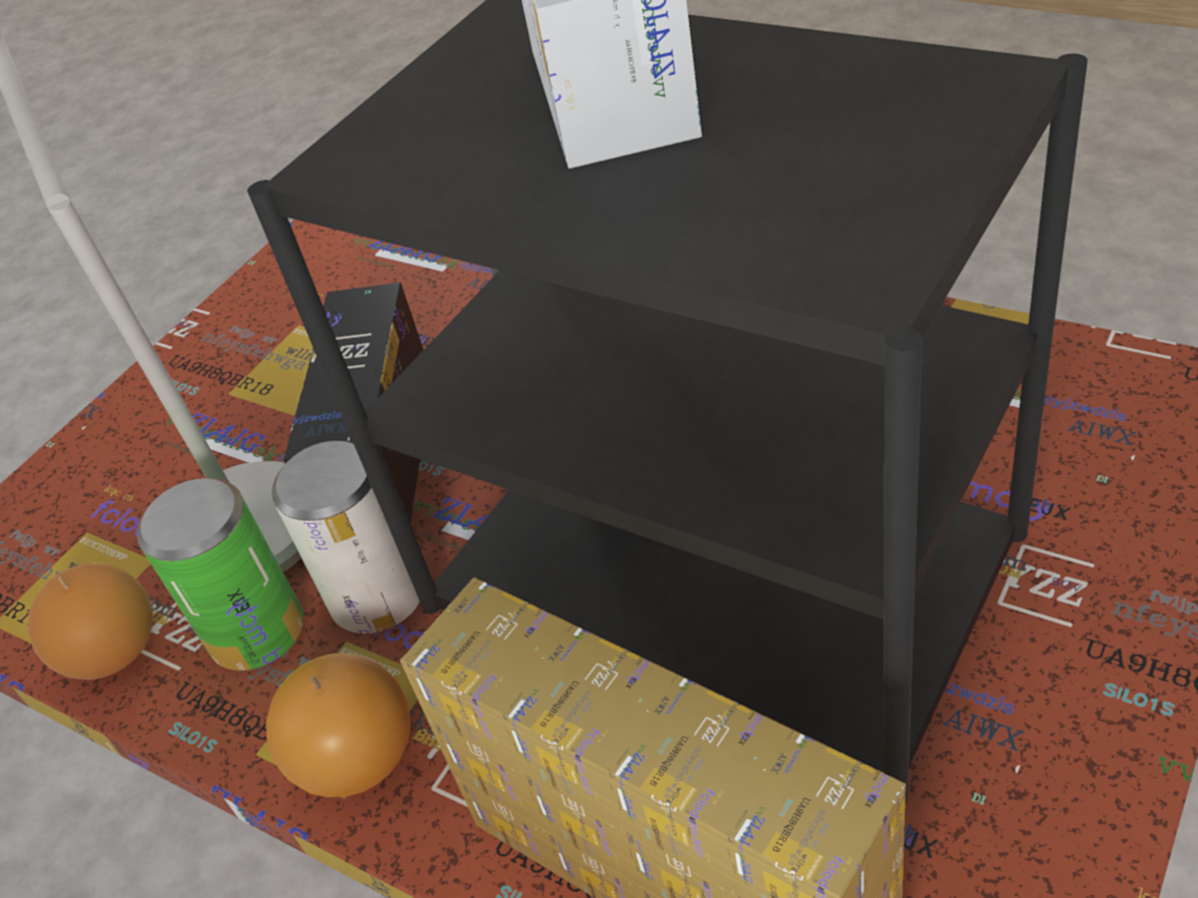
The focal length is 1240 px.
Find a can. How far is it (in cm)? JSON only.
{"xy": [343, 538], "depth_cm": 75.1}
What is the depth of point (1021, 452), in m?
0.735
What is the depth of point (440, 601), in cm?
81.7
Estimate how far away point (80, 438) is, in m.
1.013
